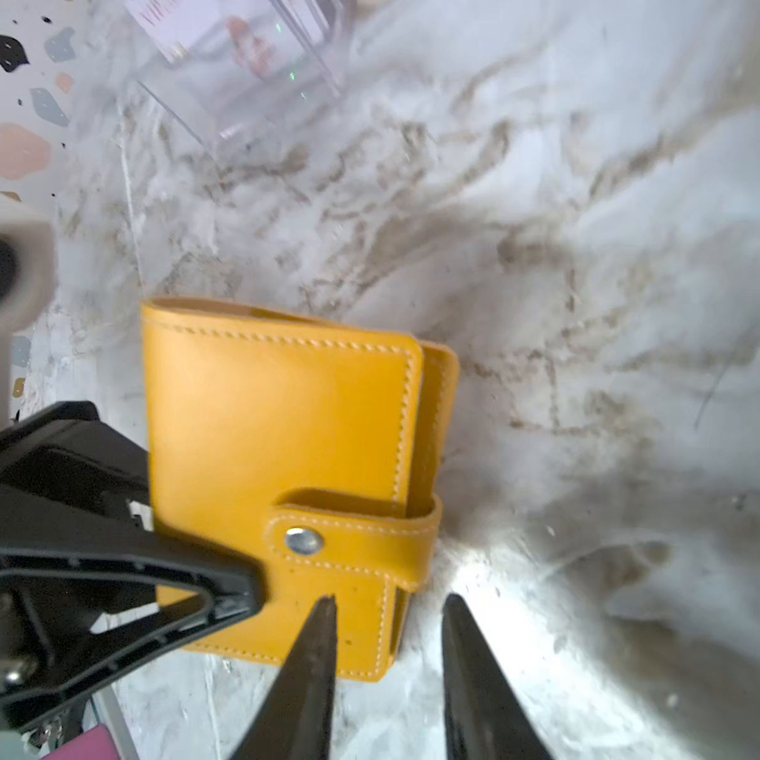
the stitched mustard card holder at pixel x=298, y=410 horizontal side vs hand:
left
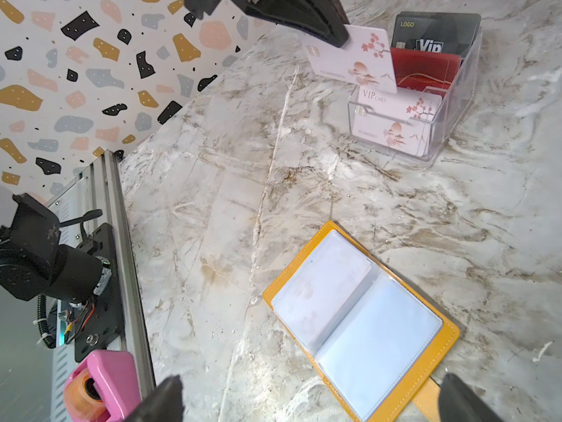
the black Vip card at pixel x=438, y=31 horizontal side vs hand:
right
